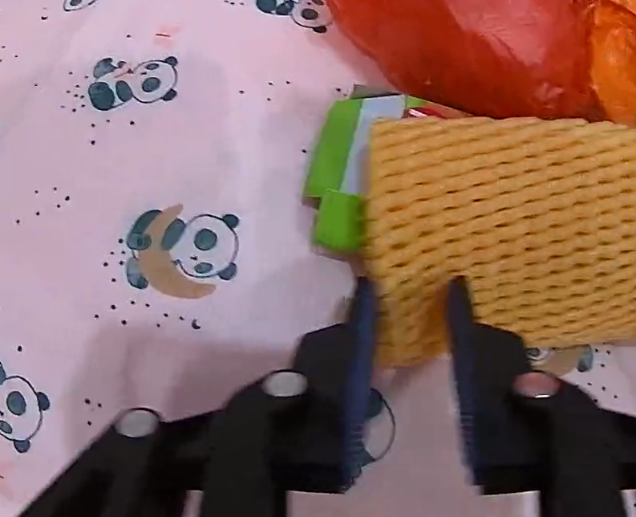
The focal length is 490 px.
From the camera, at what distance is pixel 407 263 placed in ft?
0.409

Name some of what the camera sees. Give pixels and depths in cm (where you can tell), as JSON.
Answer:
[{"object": "panda tablecloth", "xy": [8, 90], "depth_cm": 15.5}, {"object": "red bag", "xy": [457, 10], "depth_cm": 12.2}, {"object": "yellow foam net", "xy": [570, 226]}]

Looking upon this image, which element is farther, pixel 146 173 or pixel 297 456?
pixel 146 173

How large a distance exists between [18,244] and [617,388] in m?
0.199

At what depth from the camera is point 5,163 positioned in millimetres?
146

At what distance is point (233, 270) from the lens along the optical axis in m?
0.145

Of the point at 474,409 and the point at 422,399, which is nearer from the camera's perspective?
the point at 474,409

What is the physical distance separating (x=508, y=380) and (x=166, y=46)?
0.533ft

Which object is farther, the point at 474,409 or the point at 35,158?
the point at 35,158

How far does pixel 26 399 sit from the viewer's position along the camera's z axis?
123mm

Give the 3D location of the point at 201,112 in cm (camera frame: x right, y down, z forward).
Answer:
(-4.1, -4.8, 16.1)

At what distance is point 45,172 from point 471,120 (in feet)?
0.447

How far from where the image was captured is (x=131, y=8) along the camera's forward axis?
0.175 meters

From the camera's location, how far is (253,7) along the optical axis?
18.1 centimetres

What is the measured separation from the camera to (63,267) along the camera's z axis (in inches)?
5.44

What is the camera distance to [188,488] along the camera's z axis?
0.080m

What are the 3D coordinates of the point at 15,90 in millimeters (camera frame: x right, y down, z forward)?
(-119, -55, 156)
